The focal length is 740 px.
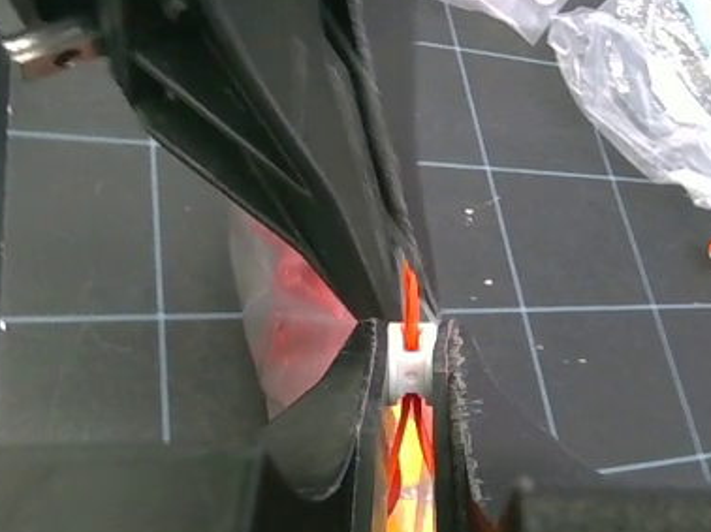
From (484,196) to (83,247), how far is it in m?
0.246

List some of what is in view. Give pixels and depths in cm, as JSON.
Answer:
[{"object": "zipper", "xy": [412, 299], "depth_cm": 14.4}]

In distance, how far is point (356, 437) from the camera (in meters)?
0.089

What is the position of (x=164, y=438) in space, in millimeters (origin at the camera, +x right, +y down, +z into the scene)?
(-89, 81, 356)

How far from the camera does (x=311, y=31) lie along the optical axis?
0.398ft

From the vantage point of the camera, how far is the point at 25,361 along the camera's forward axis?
1.154ft

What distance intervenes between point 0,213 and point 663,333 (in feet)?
1.326

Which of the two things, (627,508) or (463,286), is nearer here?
(627,508)

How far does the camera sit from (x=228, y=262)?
406 mm

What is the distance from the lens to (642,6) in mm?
603

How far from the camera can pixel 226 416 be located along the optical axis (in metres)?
0.370

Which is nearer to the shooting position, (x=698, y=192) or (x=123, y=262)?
(x=123, y=262)

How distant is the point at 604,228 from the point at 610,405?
131 mm

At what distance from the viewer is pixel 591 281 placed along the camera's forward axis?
0.484 m

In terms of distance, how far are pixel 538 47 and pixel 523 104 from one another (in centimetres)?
6.4

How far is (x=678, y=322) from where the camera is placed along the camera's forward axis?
0.494 metres

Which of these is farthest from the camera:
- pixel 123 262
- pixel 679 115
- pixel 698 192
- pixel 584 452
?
pixel 679 115

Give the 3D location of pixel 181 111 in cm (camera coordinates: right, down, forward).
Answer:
(-3.8, -3.4, 16.5)
